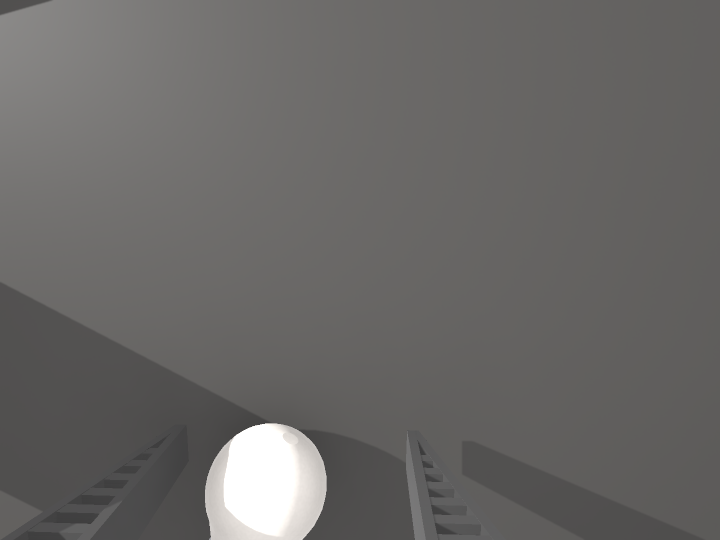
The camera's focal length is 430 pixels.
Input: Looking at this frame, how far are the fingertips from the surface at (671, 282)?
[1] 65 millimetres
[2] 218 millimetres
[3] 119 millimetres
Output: 3
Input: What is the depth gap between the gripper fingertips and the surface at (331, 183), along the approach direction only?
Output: 8 millimetres.
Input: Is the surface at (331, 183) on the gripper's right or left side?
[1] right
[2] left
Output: 1
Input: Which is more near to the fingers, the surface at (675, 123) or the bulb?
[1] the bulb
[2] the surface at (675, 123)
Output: 1
